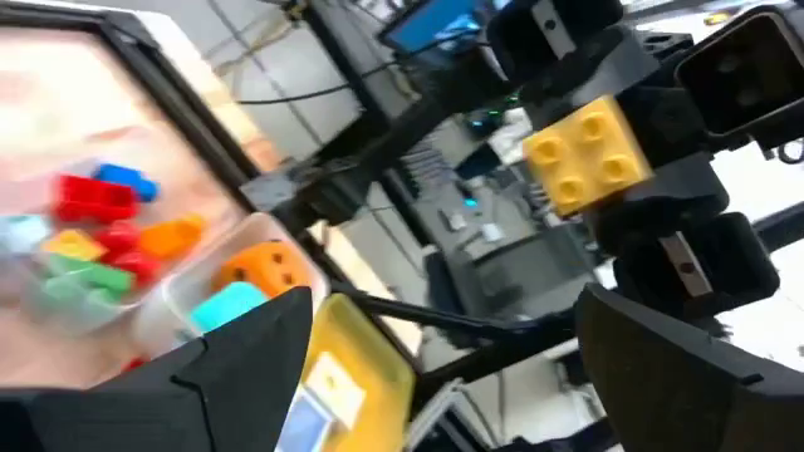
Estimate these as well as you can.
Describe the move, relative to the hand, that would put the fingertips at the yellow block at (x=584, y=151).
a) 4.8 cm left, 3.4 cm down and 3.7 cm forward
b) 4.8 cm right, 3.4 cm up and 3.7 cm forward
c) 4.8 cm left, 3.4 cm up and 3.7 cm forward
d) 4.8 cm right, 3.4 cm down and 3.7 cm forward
b)
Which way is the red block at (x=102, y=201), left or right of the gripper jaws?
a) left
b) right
a)
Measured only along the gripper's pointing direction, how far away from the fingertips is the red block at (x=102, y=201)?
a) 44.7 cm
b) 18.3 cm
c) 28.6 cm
c)
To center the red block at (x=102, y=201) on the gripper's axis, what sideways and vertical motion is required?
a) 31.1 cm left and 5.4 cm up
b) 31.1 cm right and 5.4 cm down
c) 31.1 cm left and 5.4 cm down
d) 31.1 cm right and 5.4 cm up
c)
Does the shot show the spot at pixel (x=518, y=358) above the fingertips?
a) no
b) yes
a)
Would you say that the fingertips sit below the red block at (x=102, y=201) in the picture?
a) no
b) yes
b)
